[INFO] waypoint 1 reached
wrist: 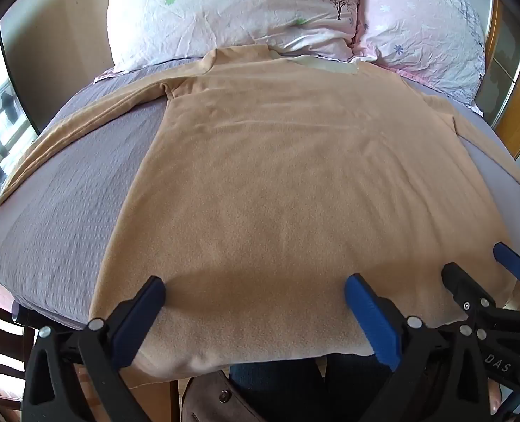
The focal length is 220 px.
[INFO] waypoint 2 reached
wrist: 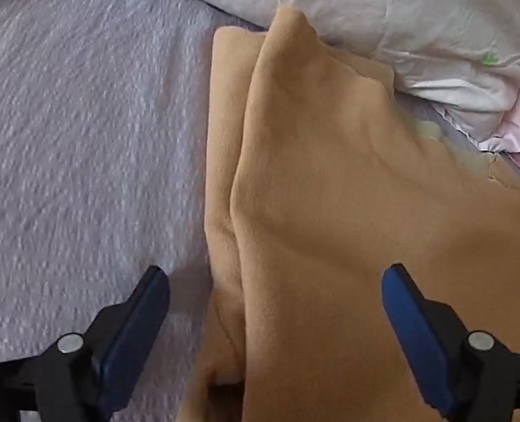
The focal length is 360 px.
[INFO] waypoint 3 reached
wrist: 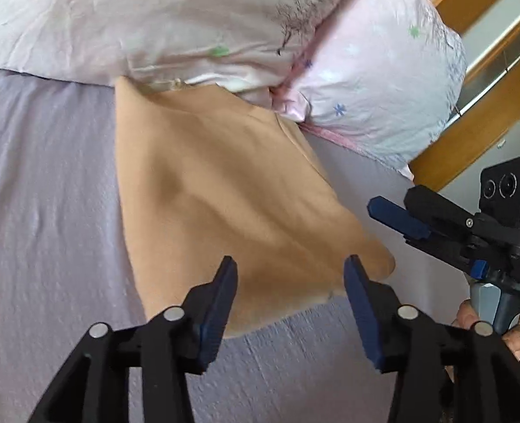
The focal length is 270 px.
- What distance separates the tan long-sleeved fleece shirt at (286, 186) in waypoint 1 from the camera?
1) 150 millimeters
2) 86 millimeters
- 1) 150 millimeters
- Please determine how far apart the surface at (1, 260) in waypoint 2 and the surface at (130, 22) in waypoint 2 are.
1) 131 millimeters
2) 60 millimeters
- 1) 131 millimeters
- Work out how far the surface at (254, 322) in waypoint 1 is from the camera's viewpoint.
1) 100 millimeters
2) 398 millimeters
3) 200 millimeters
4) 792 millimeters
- 1) 100 millimeters
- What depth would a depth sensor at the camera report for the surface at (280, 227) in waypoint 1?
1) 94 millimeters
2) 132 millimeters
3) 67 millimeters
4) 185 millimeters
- 2) 132 millimeters
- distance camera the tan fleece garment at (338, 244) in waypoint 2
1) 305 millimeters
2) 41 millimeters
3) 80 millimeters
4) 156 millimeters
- 4) 156 millimeters
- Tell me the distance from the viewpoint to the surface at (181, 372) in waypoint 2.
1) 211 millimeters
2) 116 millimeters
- 2) 116 millimeters
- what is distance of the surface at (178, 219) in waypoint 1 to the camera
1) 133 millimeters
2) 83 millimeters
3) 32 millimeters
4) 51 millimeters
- 1) 133 millimeters
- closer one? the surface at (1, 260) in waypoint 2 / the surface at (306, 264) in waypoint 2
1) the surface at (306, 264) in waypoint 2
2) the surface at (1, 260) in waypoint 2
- 2) the surface at (1, 260) in waypoint 2
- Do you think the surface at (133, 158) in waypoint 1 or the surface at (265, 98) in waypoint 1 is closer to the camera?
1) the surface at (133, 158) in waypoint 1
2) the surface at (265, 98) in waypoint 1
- 1) the surface at (133, 158) in waypoint 1
